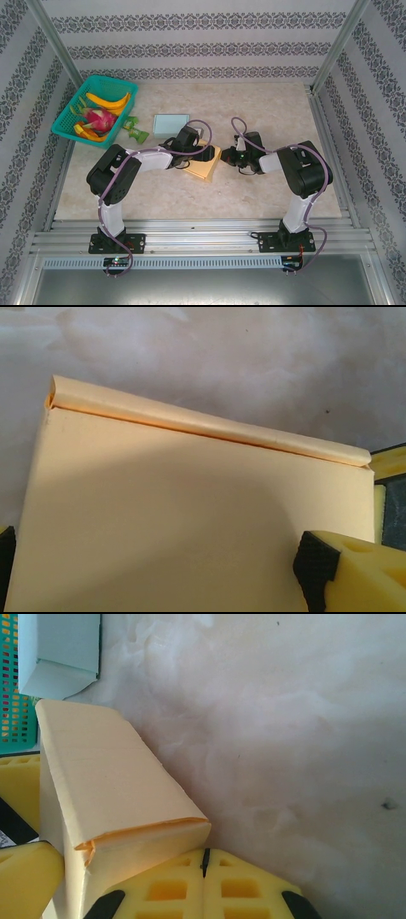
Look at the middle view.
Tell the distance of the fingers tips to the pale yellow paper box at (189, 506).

Around 1.5 cm

